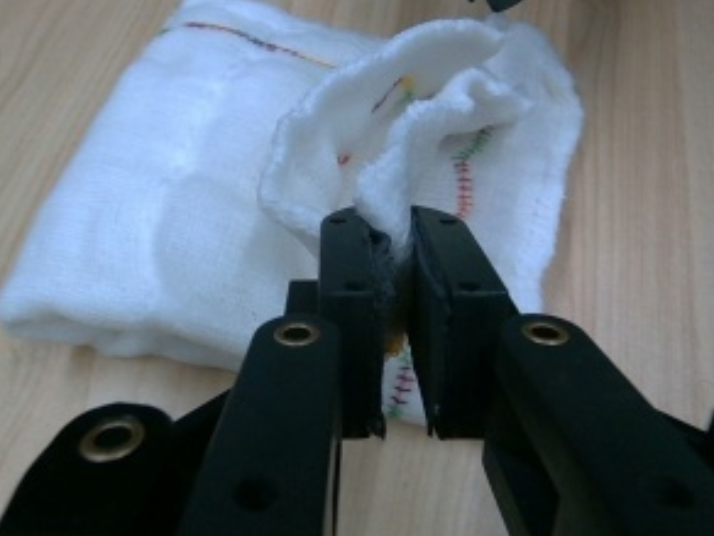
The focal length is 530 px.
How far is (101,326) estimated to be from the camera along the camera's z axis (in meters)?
0.14

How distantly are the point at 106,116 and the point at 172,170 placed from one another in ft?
0.11

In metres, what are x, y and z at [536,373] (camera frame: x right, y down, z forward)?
(0.023, 0.013, 0.067)

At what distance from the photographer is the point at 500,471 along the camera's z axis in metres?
0.08

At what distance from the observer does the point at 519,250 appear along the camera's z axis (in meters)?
0.14

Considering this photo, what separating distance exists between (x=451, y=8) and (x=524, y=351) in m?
0.19

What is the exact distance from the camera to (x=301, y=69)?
168mm

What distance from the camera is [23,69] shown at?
21.6cm

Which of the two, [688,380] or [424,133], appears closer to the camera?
[424,133]

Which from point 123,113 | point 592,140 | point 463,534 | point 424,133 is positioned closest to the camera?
point 424,133

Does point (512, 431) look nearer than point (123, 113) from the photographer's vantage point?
Yes

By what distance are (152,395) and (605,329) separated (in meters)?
0.13

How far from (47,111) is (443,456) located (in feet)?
0.63

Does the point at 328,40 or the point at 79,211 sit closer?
the point at 79,211

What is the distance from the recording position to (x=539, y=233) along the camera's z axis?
0.15 metres

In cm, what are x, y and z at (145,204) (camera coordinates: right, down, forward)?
(-5.6, -1.7, 14.0)

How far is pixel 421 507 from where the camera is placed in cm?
13.1

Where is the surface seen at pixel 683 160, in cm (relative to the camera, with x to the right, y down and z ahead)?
(10.7, -3.5, 17.4)

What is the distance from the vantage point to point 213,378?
14.9 cm

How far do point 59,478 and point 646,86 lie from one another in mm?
210

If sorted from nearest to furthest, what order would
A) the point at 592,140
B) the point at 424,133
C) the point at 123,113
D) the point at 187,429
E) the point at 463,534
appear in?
the point at 187,429 < the point at 424,133 < the point at 463,534 < the point at 123,113 < the point at 592,140

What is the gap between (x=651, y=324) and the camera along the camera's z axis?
14.9 cm

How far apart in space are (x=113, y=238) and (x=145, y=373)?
0.04 m
